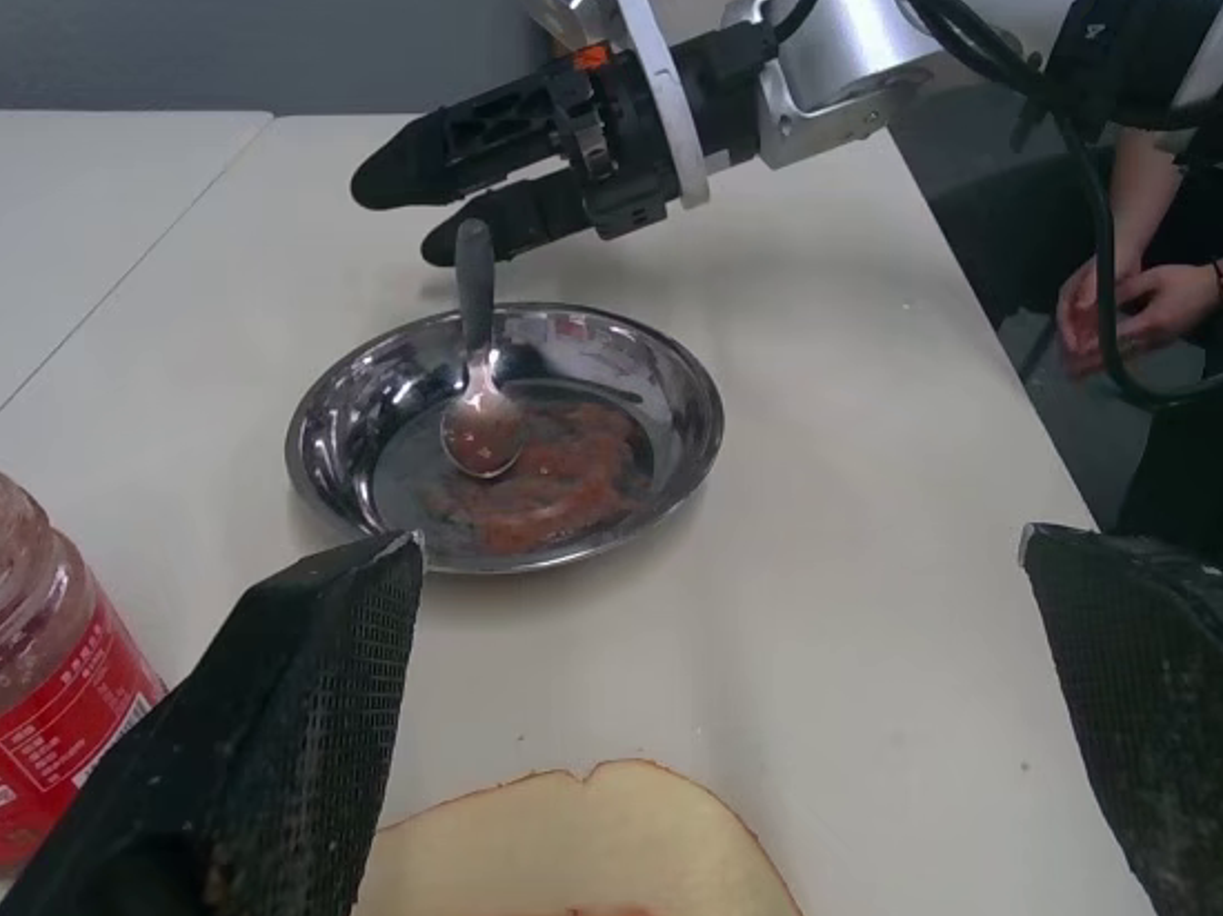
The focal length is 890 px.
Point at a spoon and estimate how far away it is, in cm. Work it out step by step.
Position in the image: (483, 430)
Edges: (482, 223), (482, 479)
Span in the image = 479 - 223 = 256 px
Real span ~ 8.3 cm
Depth = focal length * real span / span in the image = 890 * 8.3 / 256 = 28.9 cm
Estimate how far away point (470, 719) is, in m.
0.228
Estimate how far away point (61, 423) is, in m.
0.322
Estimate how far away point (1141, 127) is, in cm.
27.3
